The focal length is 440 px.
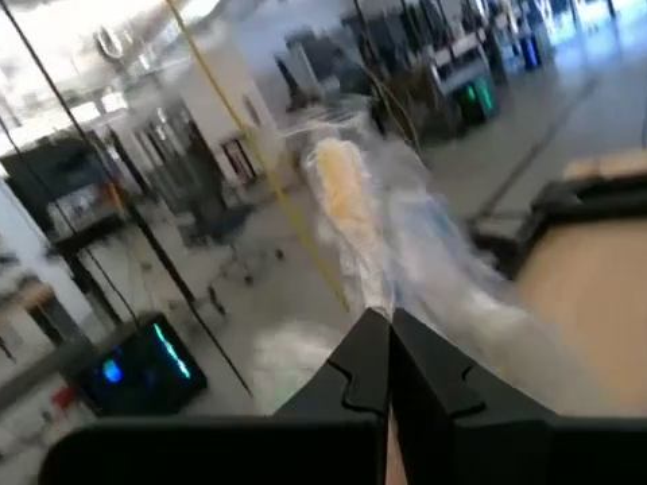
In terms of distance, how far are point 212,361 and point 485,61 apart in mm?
3876

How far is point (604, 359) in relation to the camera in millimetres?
273

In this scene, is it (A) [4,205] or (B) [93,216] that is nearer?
(B) [93,216]

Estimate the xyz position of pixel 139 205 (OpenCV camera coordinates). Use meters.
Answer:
(-1.152, -0.232, 2.793)

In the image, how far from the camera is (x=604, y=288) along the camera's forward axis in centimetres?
33.0

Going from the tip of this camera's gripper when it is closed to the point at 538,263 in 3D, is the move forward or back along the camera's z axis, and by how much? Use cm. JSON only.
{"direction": "forward", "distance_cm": 29.2}

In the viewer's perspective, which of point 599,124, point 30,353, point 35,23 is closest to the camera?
point 30,353

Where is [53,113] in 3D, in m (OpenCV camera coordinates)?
(-2.470, -1.178, 4.093)

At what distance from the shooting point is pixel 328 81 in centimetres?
444.8

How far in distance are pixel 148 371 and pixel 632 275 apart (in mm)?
2116

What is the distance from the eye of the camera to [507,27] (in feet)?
14.728

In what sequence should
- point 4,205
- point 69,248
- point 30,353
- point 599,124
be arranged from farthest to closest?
point 4,205 > point 599,124 > point 69,248 > point 30,353

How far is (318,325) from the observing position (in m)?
2.319

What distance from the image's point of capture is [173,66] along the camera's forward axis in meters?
4.599

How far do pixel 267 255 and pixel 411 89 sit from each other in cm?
216.1

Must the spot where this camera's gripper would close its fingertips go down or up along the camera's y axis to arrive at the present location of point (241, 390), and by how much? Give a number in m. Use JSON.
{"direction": "down", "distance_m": 0.682}

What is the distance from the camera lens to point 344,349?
8.1 centimetres

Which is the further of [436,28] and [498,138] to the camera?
[436,28]

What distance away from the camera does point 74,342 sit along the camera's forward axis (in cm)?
206.3

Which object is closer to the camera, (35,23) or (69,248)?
(69,248)

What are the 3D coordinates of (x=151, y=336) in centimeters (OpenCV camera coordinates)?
(-81.4, 44.6, 210.2)

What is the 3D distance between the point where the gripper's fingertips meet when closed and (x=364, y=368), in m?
0.037

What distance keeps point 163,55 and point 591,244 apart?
197.46 inches

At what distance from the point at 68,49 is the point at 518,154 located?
13.541 feet

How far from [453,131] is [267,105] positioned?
2.163 meters

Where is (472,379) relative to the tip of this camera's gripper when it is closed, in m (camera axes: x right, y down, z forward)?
(0.008, 0.001, -0.041)

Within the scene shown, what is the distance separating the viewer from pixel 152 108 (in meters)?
4.568
